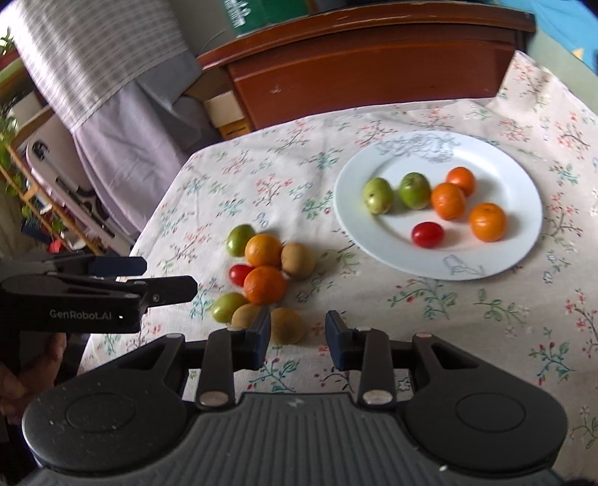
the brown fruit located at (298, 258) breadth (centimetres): 2.7
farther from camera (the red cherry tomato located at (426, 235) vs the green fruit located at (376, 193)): green fruit
